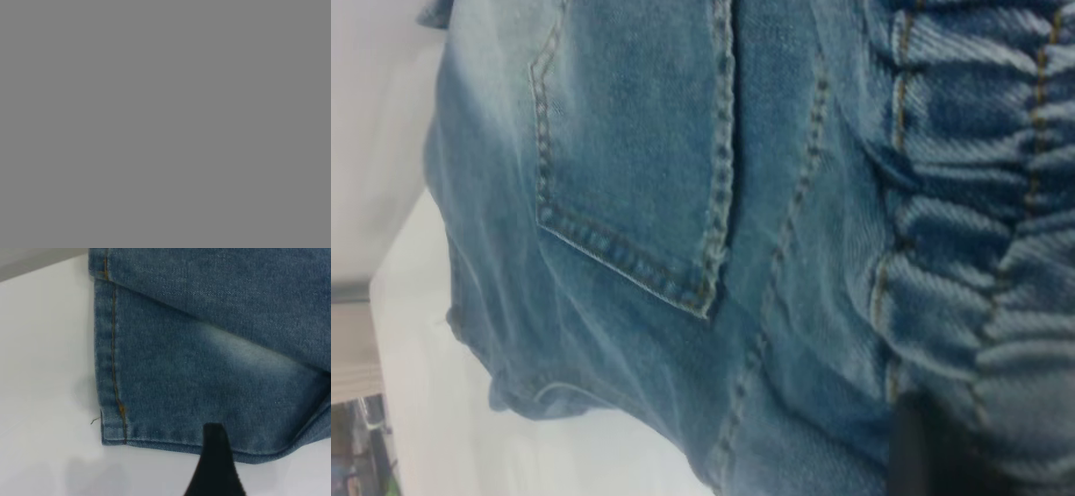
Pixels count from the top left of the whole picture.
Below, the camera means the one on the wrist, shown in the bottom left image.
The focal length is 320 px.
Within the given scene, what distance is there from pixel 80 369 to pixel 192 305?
3.82 inches

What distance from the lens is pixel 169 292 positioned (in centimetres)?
23.9

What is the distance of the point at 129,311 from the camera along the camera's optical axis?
9.71 inches

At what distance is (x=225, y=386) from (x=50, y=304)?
0.148 metres

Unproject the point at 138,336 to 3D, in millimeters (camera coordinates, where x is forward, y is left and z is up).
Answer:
(244, 20, 27)

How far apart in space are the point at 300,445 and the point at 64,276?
223 mm

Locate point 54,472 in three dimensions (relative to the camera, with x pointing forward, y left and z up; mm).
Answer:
(231, 79, -72)

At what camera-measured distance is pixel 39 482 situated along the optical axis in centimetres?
22.8

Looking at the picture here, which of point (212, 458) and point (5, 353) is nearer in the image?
point (212, 458)

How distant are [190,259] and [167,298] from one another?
0.112 feet

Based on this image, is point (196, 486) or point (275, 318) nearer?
point (196, 486)

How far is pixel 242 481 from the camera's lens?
9.60 inches

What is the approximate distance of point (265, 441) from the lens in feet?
0.787

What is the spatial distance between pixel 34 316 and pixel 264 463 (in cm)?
20.8

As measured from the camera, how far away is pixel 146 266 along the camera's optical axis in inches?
9.40

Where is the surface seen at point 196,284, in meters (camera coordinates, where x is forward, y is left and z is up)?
(0.240, -0.023, 0.065)

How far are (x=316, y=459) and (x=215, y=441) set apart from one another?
183 mm

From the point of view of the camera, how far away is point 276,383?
0.248 meters

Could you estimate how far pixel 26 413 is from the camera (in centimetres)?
23.6

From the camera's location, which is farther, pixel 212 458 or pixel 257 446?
pixel 257 446

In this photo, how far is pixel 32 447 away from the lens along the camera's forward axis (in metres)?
0.232
